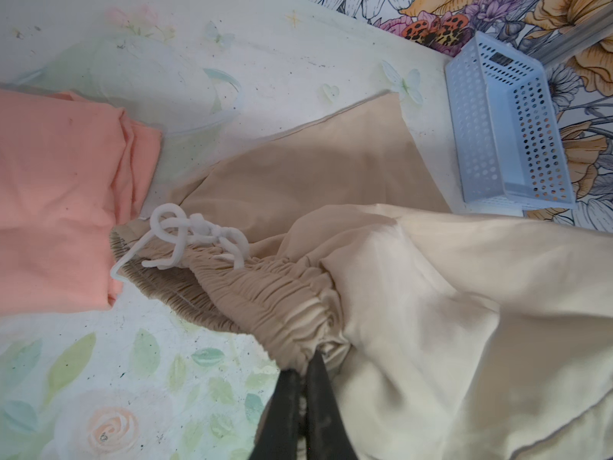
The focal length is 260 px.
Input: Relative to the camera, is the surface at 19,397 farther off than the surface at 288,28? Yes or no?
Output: No.
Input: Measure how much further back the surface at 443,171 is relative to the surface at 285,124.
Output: 0.133m.
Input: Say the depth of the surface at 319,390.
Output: 0.075m.
